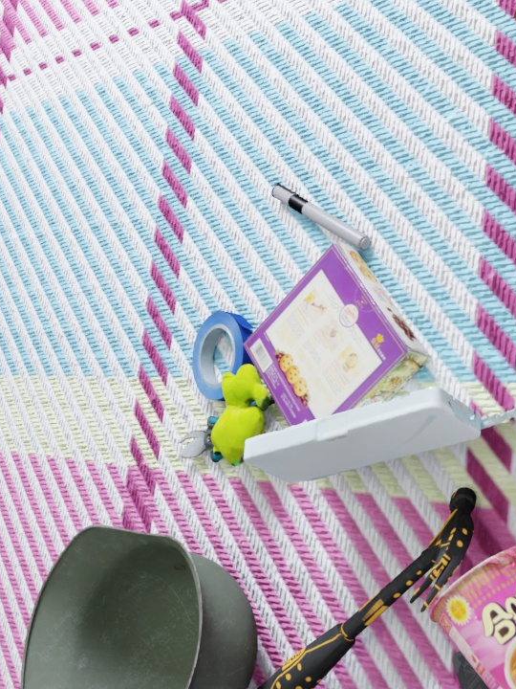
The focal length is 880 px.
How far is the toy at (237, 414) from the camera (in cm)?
86.0
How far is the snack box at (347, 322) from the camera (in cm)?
82.4
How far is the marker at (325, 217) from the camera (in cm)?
87.7
